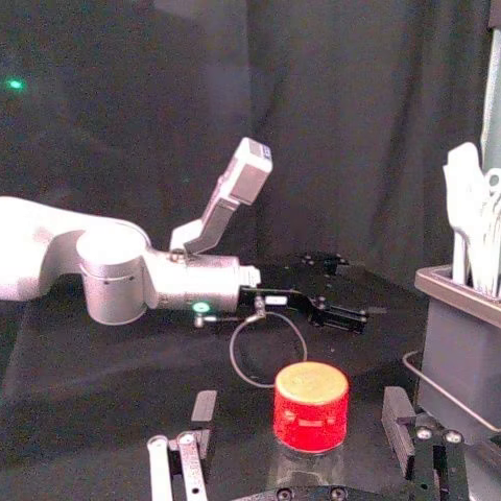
A gripper closing on the red bottle cap at (311, 406) needs an opening of about 29 mm.
In camera coordinates, the red bottle cap at (311, 406) has a depth of 150 mm.
